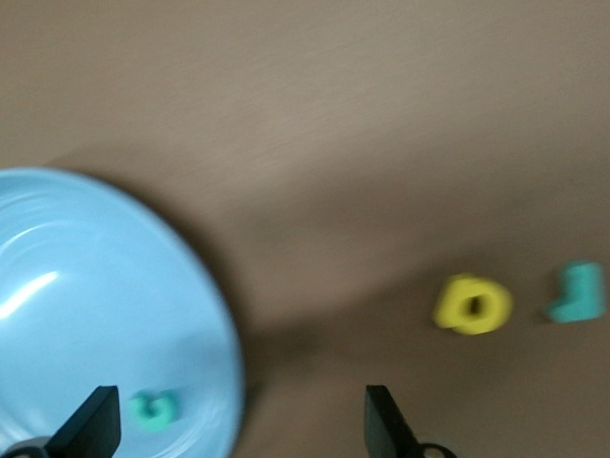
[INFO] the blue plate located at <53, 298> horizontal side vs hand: left
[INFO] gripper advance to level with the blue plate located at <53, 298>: 0.063 m
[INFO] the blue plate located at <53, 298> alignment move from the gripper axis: left 0.108 m / up 0.023 m
